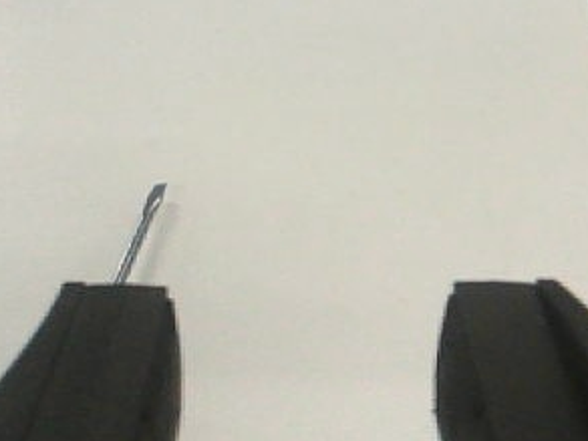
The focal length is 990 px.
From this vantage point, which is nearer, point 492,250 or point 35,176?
point 492,250

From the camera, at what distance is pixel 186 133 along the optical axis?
19.75 inches

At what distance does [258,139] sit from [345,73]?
2.71 inches

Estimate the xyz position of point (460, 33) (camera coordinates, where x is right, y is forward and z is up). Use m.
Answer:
(0.094, 0.556, 0.105)

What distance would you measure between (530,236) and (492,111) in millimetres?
86

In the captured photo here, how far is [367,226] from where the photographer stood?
45.8 centimetres

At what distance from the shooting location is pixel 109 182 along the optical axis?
1.572ft

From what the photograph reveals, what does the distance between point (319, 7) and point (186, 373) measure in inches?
10.14

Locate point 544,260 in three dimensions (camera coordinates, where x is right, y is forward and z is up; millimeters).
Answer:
(109, 442, -17)

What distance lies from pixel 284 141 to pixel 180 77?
0.255 ft

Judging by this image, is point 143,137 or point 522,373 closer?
point 522,373

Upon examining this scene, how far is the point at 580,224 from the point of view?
0.46 metres

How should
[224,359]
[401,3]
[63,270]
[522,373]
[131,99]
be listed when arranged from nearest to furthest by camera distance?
[522,373], [224,359], [63,270], [131,99], [401,3]

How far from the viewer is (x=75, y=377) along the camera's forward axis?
0.10 metres

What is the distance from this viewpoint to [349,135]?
0.50m

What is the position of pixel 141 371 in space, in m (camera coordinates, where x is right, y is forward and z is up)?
(-0.014, 0.098, -0.014)

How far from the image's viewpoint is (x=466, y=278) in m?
0.43

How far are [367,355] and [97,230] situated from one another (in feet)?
0.45

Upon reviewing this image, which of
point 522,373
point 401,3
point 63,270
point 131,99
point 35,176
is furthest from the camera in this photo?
point 401,3

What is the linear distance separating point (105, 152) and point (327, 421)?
183mm

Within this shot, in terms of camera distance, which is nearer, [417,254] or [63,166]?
[417,254]

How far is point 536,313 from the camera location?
0.355 feet

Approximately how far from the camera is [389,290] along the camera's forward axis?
43.1 centimetres
